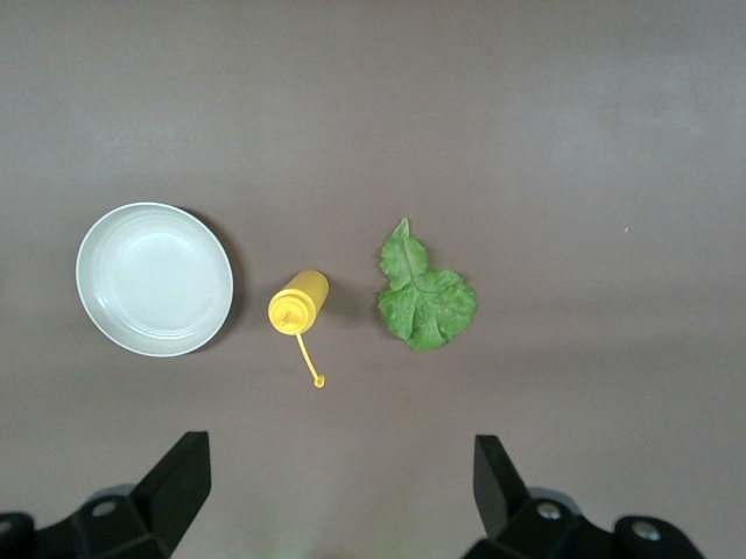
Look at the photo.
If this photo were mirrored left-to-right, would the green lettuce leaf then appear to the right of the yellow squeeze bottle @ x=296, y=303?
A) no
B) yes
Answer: A) no
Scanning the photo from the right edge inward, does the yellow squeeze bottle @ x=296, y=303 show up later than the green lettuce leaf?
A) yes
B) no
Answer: A) yes
